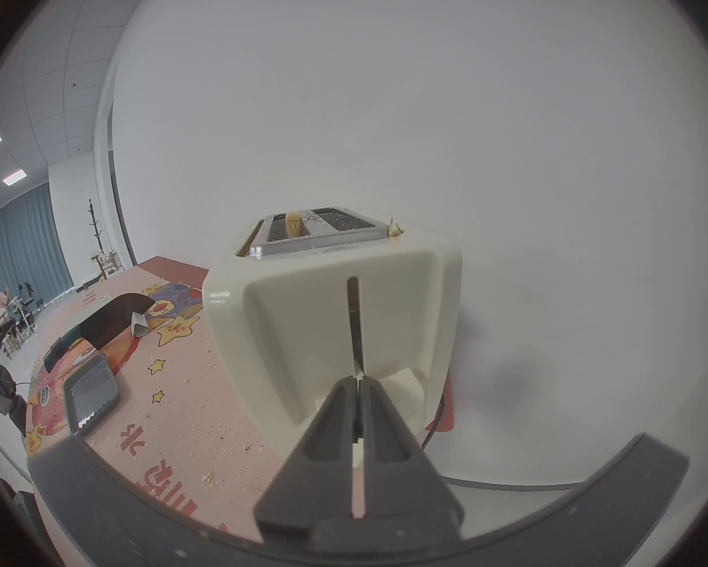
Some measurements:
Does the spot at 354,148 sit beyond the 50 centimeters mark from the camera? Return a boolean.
False
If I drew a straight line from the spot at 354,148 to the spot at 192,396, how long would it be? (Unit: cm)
35.0
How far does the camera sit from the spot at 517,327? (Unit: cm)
22.7
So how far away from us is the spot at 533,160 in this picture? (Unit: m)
0.144
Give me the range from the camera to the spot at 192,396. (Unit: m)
0.178
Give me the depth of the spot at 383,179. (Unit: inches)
8.9
